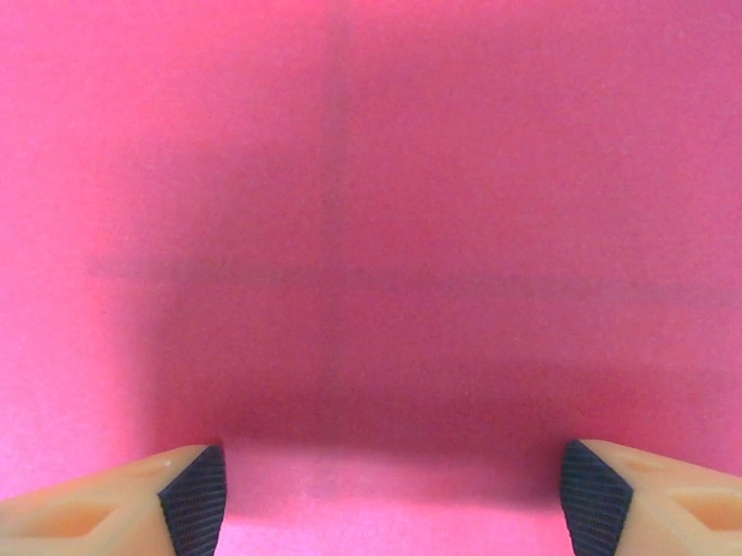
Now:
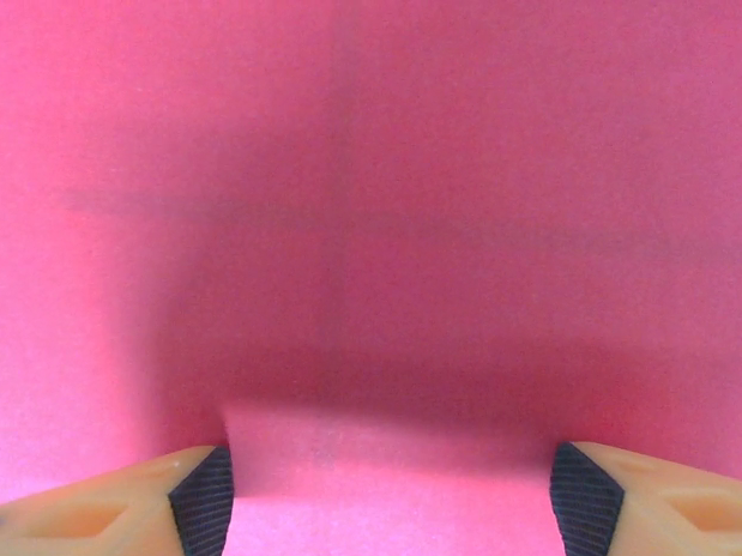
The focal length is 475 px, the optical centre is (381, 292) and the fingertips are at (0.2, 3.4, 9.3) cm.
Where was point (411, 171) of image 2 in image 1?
[396, 231]
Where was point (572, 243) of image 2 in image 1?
[547, 289]
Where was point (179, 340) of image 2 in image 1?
[181, 384]
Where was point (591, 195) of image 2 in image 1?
[562, 247]
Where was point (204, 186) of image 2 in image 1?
[207, 249]
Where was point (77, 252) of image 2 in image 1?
[92, 313]
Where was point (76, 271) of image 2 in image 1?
[90, 331]
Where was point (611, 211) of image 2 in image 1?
[581, 259]
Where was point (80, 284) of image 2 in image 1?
[94, 342]
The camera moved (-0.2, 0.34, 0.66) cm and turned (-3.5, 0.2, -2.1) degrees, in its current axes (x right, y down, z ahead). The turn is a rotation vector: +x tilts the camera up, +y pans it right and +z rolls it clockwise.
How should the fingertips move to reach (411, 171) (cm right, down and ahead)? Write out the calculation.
Match in image 1: (396, 231)
Lens distortion: small
With the camera's turn undone = (396, 231) rotated by (3.5, -0.2, 2.1) degrees = (397, 202)
Shift in y = 202 - 171 = 31 px
Pixels from centre = 202 - 292 = -90 px
Depth = (focal length * move down - pixels from centre * move ahead) / shift = (475 * 0.34 - (-90) * 0.66) / 31 = (161.5 - (-59.4)) / 31 = 220.9 / 31 = 7.1 cm
Right of the camera = (x - centre x) * depth / focal length = (411 - 381) * 7.1 / 475 = 0.4 cm
Down from the camera = (y - centre y) * depth / focal length = (171 - 292) * 7.1 / 475 = -1.8 cm
Offset = (right, down, depth) - fingertips = (0.4, -1.8, 7.1) - (0.2, 3.4, 9.3) = (0.2, -5.2, -2.2) cm
Would closing now pinch that exact spot? no
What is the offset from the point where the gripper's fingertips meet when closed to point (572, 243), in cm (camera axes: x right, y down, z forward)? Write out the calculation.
Match in image 1: (547, 289)
Lens distortion: small
With the camera's turn undone = (547, 289) rotated by (3.5, -0.2, 2.1) degrees = (546, 266)
Shift in x = 546 - 572 = -26 px
Pixels from centre = 546 - 381 = 165 px
Depth = (focal length * move right - pixels from centre * move ahead) / shift = (475 * (-0.2) - 165 * 0.66) / (-26) = (-95 - 108.9) / (-26) = -203.9 / (-26) = 7.8 cm
Right of the camera = (x - centre x) * depth / focal length = (572 - 381) * 7.8 / 475 = 3.1 cm
Down from the camera = (y - centre y) * depth / focal length = (243 - 292) * 7.8 / 475 = -0.8 cm
Offset = (right, down, depth) - fingertips = (3.1, -0.8, 7.8) - (0.2, 3.4, 9.3) = (2.9, -4.2, -1.5) cm
Would closing now pinch that exact spot? no
